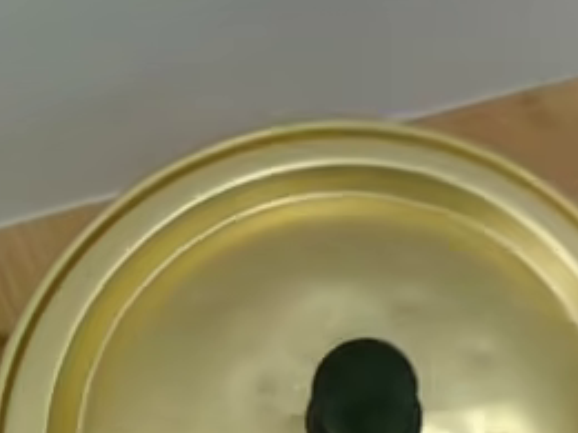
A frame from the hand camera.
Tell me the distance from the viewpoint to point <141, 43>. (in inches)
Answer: 10.2 in
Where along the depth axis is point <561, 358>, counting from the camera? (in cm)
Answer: 21.1 cm
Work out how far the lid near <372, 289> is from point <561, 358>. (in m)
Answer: 0.051 m
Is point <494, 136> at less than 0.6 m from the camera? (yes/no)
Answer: yes
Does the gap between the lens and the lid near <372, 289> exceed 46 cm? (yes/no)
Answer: no
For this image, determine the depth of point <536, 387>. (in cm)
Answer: 20.7 cm
